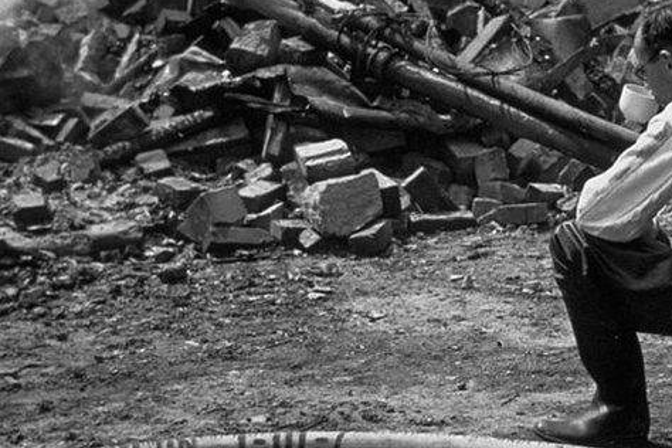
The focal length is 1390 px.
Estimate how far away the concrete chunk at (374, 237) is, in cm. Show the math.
Edges: (349, 251), (397, 224)
Real span ≈ 28.9 cm
Apparent span = √((397 - 349)² + (251 - 224)²) = 55 px
Distance = focal length × real span / apparent span = 1390 × 28.9 / 55 = 730.4 cm
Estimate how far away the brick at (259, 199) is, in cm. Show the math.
Edges: (238, 192), (286, 192)
Real span ≈ 26.1 cm
Apparent span = 286 - 238 = 48 px
Distance = focal length × real span / apparent span = 1390 × 26.1 / 48 = 755.8 cm
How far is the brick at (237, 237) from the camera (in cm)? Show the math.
Edges: (206, 238), (277, 238)
Real span ≈ 36.8 cm
Apparent span = 277 - 206 = 71 px
Distance = focal length × real span / apparent span = 1390 × 36.8 / 71 = 720.5 cm
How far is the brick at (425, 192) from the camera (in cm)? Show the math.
Edges: (417, 167), (442, 212)
Real span ≈ 29.1 cm
Apparent span = √((442 - 417)² + (212 - 167)²) = 51 px
Distance = focal length × real span / apparent span = 1390 × 29.1 / 51 = 793.1 cm
